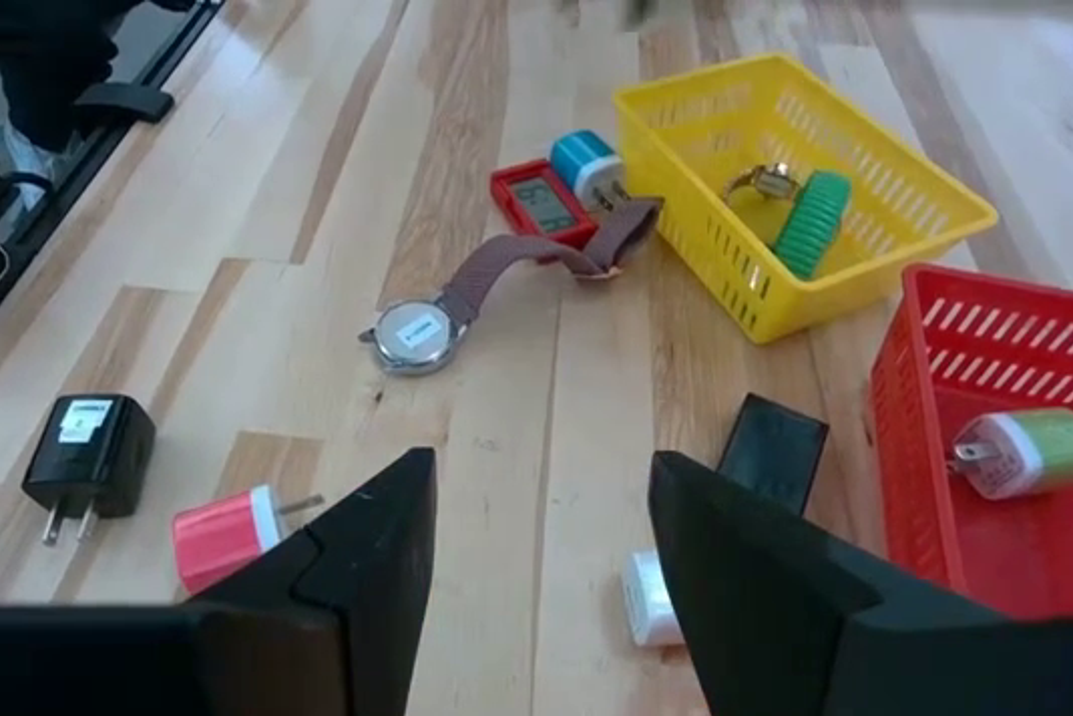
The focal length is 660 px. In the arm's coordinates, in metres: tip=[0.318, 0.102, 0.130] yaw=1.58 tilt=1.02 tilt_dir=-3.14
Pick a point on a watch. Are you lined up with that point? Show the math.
Watch: at (412, 334)
Where the gripper would land if lowered straight down: (511, 678)
Gap right in the image ≈ -0.042 m
Gap up in the image ≈ 0.142 m
Image right, in the arm's axes = (cos(yaw), sin(yaw)) = (cos(1.58), sin(1.58)) = (-0.009, 1.000)
Image up, in the arm's axes = (-sin(yaw), cos(yaw)) = (-1.000, -0.009)
Move = gap right * image right + gap up * image up = -0.042 * (-0.009, 1.000) + 0.142 * (-1.000, -0.009) = (-0.142, -0.043) m
Goal = tip + move = (0.318, 0.102) + (-0.142, -0.043) = (0.176, 0.059) m
Distance to move = sqrt((-0.142)^2 + (-0.043)^2) = 0.148 m
Lined up (within 0.02 m)? 0.148 >= 0.02, so no
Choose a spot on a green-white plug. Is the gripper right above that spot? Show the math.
Green-white plug: at (1025, 447)
Where the gripper would land if lowered straight down: (511, 678)
Gap right in the image ≈ 0.193 m
Gap up in the image ≈ 0.072 m
Image right, in the arm's axes = (cos(yaw), sin(yaw)) = (cos(1.58), sin(1.58)) = (-0.009, 1.000)
Image up, in the arm's axes = (-sin(yaw), cos(yaw)) = (-1.000, -0.009)
Move = gap right * image right + gap up * image up = 0.193 * (-0.009, 1.000) + 0.072 * (-1.000, -0.009) = (-0.074, 0.192) m
Goal = tip + move = (0.318, 0.102) + (-0.074, 0.192) = (0.244, 0.294) m
Distance to move = sqrt((-0.074)^2 + 0.192^2) = 0.206 m
Lined up (within 0.02 m)? 0.206 >= 0.02, so no
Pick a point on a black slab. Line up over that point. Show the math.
Black slab: at (774, 453)
Where the gripper would land if lowered straight down: (511, 678)
Gap right in the image ≈ 0.106 m
Gap up in the image ≈ 0.079 m
Image right, in the arm's axes = (cos(yaw), sin(yaw)) = (cos(1.58), sin(1.58)) = (-0.009, 1.000)
Image up, in the arm's axes = (-sin(yaw), cos(yaw)) = (-1.000, -0.009)
Move = gap right * image right + gap up * image up = 0.106 * (-0.009, 1.000) + 0.079 * (-1.000, -0.009) = (-0.080, 0.105) m
Goal = tip + move = (0.318, 0.102) + (-0.080, 0.105) = (0.238, 0.207) m
Distance to move = sqrt((-0.080)^2 + 0.105^2) = 0.132 m
Lined up before the move (within 0.02 m)? 0.132 >= 0.02, so no
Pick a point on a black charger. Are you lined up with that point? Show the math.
Black charger: at (87, 453)
Where the gripper would land if lowered straight down: (511, 678)
Gap right in the image ≈ -0.154 m
Gap up in the image ≈ 0.067 m
Image right, in the arm's axes = (cos(yaw), sin(yaw)) = (cos(1.58), sin(1.58)) = (-0.009, 1.000)
Image up, in the arm's axes = (-sin(yaw), cos(yaw)) = (-1.000, -0.009)
Move = gap right * image right + gap up * image up = -0.154 * (-0.009, 1.000) + 0.067 * (-1.000, -0.009) = (-0.066, -0.155) m
Goal = tip + move = (0.318, 0.102) + (-0.066, -0.155) = (0.252, -0.053) m
Distance to move = sqrt((-0.066)^2 + (-0.155)^2) = 0.168 m
Lined up (within 0.02 m)? 0.168 >= 0.02, so no
